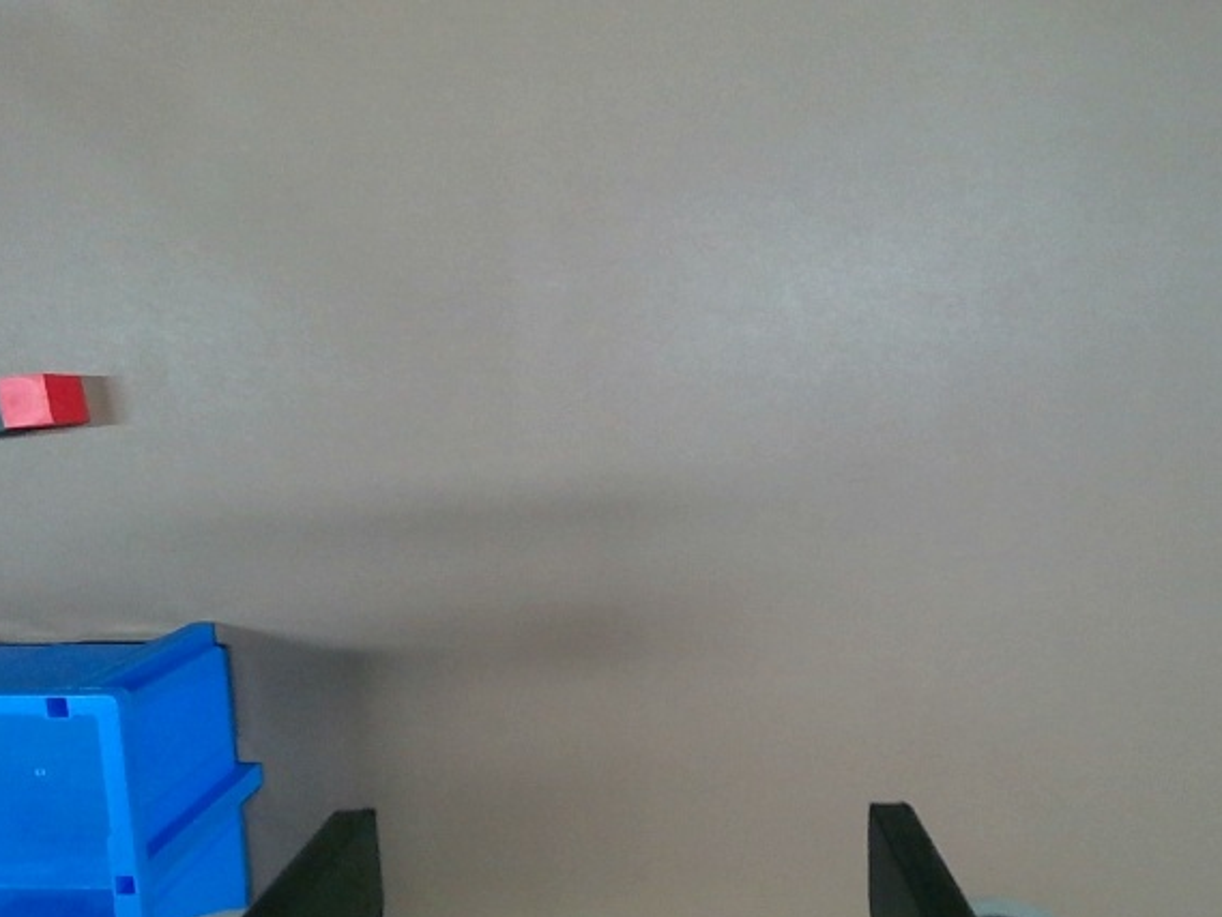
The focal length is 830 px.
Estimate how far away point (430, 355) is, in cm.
59.6
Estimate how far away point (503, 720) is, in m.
0.641
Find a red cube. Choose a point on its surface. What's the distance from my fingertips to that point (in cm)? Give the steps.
Where the fingertips would meet: pixel (624, 821), depth ≈ 16.4 cm
Red cube: pixel (50, 400), depth ≈ 56.7 cm
Ahead = object depth − fingertip depth = 56.7 − 16.4 = 40.3 cm
Right of the fingertips ≈ -42.3 cm
Down from the fingertips ≈ -14.1 cm
Straight-line distance = √(ahead² + right² + down²) = √(40.3² + (-42.3)² + (-14.1)²) = 60.1 cm
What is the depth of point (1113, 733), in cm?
62.8
